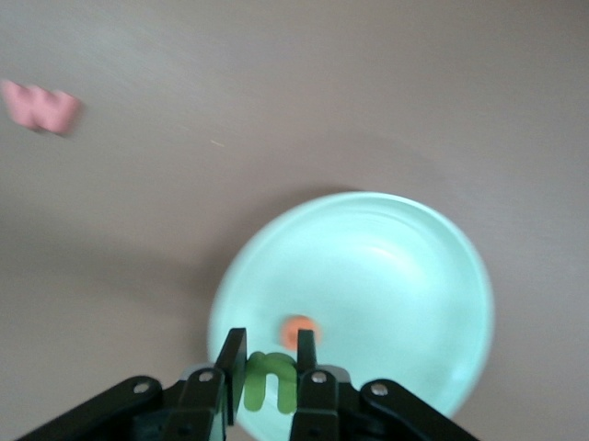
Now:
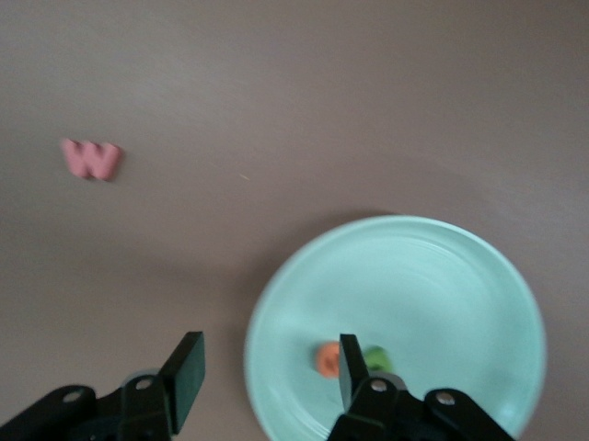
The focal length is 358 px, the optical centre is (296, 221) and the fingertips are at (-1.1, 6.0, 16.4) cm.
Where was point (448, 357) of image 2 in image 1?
[402, 331]
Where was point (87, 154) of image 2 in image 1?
[35, 102]
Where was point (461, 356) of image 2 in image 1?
[414, 330]
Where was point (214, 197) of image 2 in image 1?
[182, 163]
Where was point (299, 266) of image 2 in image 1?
[269, 240]
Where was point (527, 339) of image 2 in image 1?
[475, 312]
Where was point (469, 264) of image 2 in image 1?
[429, 241]
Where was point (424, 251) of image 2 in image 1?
[387, 227]
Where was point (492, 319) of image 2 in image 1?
[445, 294]
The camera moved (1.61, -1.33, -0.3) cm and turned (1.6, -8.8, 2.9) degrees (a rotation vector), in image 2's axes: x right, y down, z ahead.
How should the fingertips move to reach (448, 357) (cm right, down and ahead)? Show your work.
Same point in image 1: (402, 331)
Lens distortion: small
Corrected for the turn = (402, 331) rotated by (-1.6, 8.8, -2.9) degrees = (473, 342)
Parallax in x = 473 − 448 = 25 px
Pixels from centre = 473 − 296 = 177 px
Depth = (focal length × move right − pixels from centre × move ahead) / parallax = (358 × 1.61 − 177 × (-0.3)) / 25 = (576.38 − (-53.1)) / 25 = 629.48 / 25 = 25.2 cm
Right of the camera ≈ 10.8 cm
Down from the camera ≈ 9.7 cm
Offset = (right, down, depth) − fingertips = (10.8, 9.7, 25.2) − (-1.1, 6.0, 16.4) = (11.9, 3.7, 8.8) cm
If I closed now, would that point be between the fingertips? no
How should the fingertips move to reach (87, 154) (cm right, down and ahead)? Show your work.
Same point in image 1: (35, 102)
Lens distortion: small
Corrected for the turn = (35, 102) rotated by (-1.6, 8.8, -2.9) degrees = (108, 134)
Parallax in x = 108 − 87 = 21 px
Pixels from centre = 108 − 296 = -188 px
Depth = (focal length × move right − pixels from centre × move ahead) / parallax = (358 × 1.61 − (-188) × (-0.3)) / 21 = (576.38 − 56.4) / 21 = 519.98 / 21 = 24.8 cm
Right of the camera ≈ -14.7 cm
Down from the camera ≈ -4.7 cm
Offset = (right, down, depth) − fingertips = (-14.7, -4.7, 24.8) − (-1.1, 6.0, 16.4) = (-13.6, -10.7, 8.4) cm
If I closed now, would that point be between the fingertips? no
